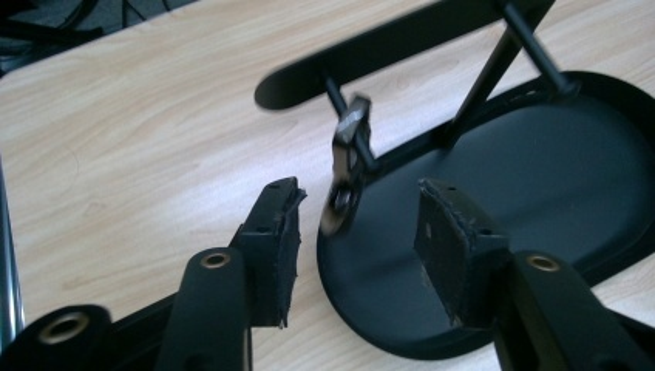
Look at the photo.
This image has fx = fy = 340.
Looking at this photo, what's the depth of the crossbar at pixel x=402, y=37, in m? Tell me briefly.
The camera is separated from the crossbar at pixel x=402, y=37 by 0.117 m.

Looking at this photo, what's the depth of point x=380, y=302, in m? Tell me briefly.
The camera is separated from point x=380, y=302 by 0.263 m.

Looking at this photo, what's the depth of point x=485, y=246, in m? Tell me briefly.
The camera is separated from point x=485, y=246 by 0.071 m.

